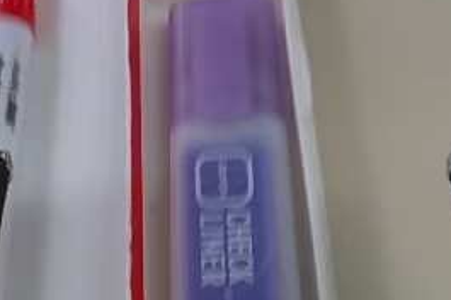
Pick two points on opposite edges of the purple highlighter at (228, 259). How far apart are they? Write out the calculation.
Actual span ≈ 2.4 cm
Edge pixels: (172, 262), (294, 256)
Apparent span = sqrt((294 - 172)^2 + (262 - 256)^2) = 122 px
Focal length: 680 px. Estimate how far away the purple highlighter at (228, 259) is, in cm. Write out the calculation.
Distance = focal length * actual span / apparent span = 680 * 2.4 / 122 = 13.4 cm
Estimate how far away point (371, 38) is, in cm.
16.4
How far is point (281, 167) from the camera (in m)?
0.140
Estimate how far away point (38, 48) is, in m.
0.176
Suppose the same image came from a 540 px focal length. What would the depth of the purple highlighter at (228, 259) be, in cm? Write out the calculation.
Distance = focal length * actual span / apparent span = 540 * 2.4 / 122 = 10.6 cm
